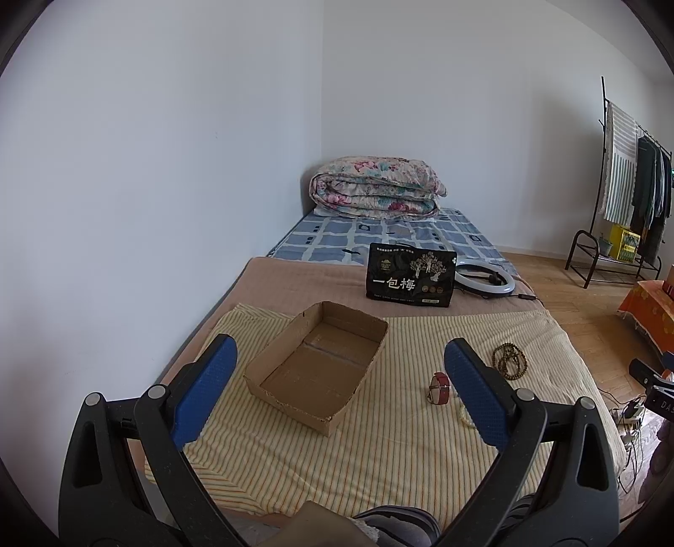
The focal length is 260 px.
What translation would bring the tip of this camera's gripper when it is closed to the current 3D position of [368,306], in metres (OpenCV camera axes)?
(0.080, 0.070, 0.532)

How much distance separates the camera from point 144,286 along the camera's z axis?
1.281ft

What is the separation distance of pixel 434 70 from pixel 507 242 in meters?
1.446

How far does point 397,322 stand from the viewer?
598 millimetres

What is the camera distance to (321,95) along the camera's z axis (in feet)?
5.001

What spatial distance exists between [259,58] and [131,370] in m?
0.956

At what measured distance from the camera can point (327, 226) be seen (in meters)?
1.274

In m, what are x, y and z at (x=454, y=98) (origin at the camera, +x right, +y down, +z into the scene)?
(0.809, -1.165, 1.403)

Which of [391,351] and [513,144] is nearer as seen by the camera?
[391,351]

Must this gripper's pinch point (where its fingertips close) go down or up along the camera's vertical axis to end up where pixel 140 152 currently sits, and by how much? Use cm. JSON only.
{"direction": "up", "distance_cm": 23.5}

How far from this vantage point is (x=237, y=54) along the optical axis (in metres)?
0.522

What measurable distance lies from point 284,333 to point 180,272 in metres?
0.273

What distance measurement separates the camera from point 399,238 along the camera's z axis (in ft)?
3.777

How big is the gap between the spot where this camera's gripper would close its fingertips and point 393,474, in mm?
316

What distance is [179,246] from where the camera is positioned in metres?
0.492

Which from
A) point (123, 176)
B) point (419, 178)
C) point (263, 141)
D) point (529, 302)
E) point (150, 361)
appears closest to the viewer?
point (123, 176)

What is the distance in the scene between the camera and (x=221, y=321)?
0.576 metres

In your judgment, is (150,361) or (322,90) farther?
(322,90)

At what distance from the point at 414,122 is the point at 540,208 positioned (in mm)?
1245

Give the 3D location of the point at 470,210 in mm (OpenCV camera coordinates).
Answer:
(995, -417, 1749)

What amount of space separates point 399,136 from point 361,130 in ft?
0.867

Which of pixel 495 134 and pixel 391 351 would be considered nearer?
pixel 391 351

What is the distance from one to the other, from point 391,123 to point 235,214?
1357mm

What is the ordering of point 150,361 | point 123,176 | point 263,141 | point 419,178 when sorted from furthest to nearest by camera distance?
point 419,178 → point 263,141 → point 150,361 → point 123,176

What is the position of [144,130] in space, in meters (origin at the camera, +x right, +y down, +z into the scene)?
(-0.347, -0.243, 0.322)

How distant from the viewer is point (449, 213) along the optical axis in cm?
159.4

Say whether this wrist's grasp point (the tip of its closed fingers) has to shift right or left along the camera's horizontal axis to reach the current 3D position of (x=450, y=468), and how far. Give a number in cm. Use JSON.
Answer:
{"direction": "right", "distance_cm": 17.0}
